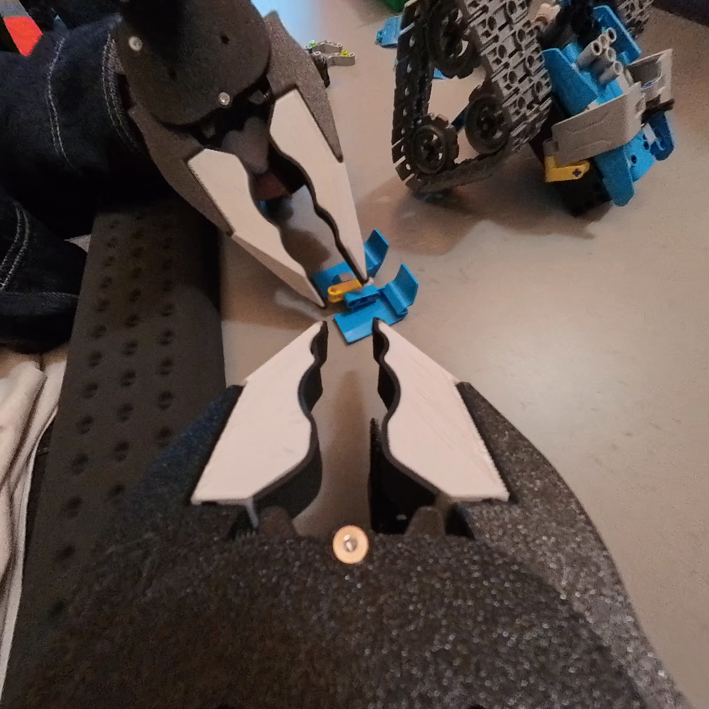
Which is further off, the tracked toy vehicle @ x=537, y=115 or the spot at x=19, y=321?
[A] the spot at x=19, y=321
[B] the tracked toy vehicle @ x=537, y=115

A

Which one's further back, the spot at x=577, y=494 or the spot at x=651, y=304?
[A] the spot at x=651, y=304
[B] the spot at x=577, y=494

A

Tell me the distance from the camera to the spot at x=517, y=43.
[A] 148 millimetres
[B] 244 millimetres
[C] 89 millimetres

A

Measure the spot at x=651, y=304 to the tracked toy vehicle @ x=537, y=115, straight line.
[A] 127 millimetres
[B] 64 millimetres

A

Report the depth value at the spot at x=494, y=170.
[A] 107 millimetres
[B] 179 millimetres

B

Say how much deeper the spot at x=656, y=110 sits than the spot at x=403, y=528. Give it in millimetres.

22 millimetres

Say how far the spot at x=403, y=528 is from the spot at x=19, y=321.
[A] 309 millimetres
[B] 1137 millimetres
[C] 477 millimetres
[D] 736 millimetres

A

